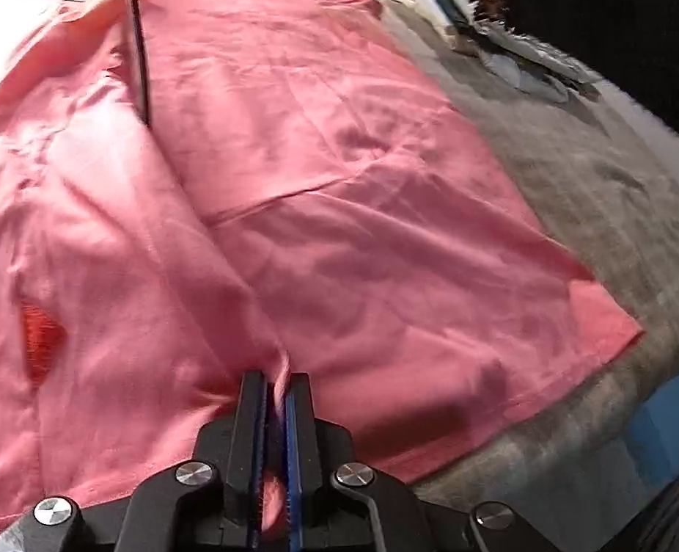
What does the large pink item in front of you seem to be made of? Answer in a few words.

Soft, thin woven or knit fabric

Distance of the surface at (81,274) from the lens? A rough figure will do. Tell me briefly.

Approximately 144 mm.

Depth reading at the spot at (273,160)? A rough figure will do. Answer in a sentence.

The camera is 217 mm from the spot at (273,160).

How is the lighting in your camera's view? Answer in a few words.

Uneven, bright at the upper left

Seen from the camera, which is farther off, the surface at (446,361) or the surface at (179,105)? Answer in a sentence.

The surface at (179,105) sits farther back.

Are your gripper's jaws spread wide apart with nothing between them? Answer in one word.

No

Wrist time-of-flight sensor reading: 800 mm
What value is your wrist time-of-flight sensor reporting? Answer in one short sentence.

The wrist time-of-flight sensor reads 800 mm.

